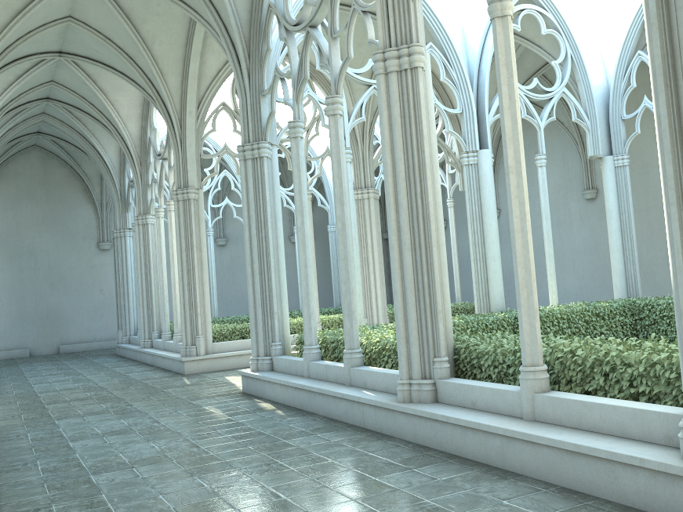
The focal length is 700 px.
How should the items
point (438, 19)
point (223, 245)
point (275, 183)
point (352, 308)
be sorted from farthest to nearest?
1. point (223, 245)
2. point (438, 19)
3. point (275, 183)
4. point (352, 308)

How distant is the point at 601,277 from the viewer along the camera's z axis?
21.2 metres

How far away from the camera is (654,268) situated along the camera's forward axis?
19521mm

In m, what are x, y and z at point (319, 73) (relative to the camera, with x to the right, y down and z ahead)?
(-0.55, -4.58, 17.37)

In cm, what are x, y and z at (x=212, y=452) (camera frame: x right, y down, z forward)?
(-132, 202, 719)

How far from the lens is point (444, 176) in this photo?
21298 millimetres

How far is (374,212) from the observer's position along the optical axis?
17.5 metres

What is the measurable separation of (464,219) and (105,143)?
532 inches

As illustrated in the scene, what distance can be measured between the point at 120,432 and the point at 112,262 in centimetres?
1939

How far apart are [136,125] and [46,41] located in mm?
3866

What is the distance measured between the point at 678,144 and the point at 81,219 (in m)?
25.5

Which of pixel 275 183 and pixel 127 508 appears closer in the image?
pixel 127 508

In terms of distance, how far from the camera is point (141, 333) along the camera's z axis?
19558 mm

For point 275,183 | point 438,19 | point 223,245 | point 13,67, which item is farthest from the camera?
point 223,245

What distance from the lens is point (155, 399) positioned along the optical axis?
11528 millimetres

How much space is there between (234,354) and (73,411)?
4941 mm

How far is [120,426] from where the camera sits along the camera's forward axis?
30.1 feet

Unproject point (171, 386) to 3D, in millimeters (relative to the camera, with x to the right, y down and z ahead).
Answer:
(-3171, 2441, 13073)

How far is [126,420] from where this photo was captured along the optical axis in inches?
379

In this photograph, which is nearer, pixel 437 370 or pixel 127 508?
pixel 127 508

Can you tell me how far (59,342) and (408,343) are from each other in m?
22.0

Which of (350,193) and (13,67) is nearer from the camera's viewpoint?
(350,193)

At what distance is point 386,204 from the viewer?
288 inches
